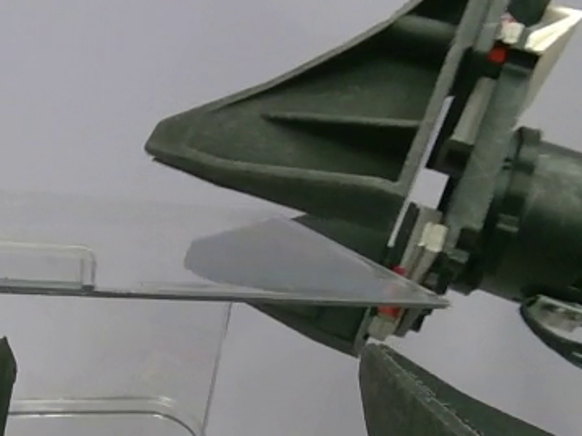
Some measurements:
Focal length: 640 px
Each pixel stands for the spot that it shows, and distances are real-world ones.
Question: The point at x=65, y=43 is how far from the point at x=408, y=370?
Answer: 46.4 cm

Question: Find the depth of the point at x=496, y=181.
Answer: 20.6 cm

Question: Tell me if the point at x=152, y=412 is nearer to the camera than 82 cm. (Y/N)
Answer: Y

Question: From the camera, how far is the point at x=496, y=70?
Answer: 22.5 cm

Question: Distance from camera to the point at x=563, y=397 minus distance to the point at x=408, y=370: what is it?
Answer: 42.6 cm

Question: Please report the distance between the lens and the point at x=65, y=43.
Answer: 50.5 cm

